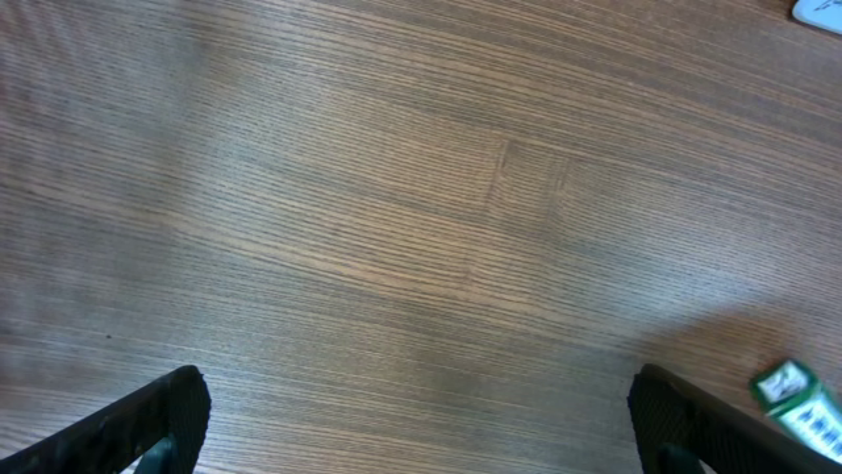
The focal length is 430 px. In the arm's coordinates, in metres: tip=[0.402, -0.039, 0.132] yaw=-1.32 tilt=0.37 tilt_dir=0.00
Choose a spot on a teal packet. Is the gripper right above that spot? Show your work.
Teal packet: pixel (793, 396)
Where the gripper would land: (395, 273)
Error right in the picture ≈ 0.248 m
Error up in the picture ≈ -0.079 m
Picture right, in the arm's axes = (cos(yaw), sin(yaw)) = (cos(-1.32), sin(-1.32)) = (0.248, -0.969)
Picture up, in the arm's axes = (-sin(yaw), cos(yaw)) = (0.969, 0.248)
Move = error right × picture right + error up × picture up = 0.248 × (0.248, -0.969) + (-0.079) × (0.969, 0.248) = (-0.015, -0.260) m
New position = tip + move = (0.402, -0.039) + (-0.015, -0.260) = (0.387, -0.299) m
Distance to move = √((-0.015)² + (-0.260)²) = 0.260 m
Lined up (within 0.02 m)? 0.260 ≥ 0.02, so no
